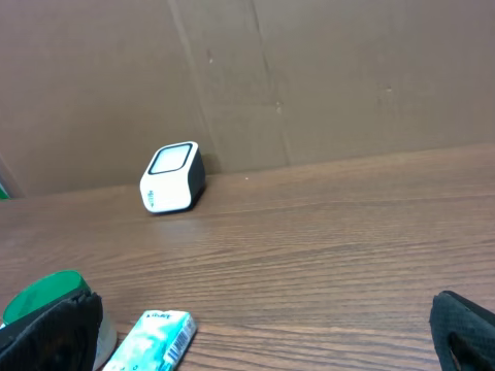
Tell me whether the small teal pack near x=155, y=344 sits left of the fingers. Yep
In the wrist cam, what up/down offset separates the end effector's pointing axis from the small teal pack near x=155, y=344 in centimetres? Down: 18.1 cm
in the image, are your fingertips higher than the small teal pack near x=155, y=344 Yep
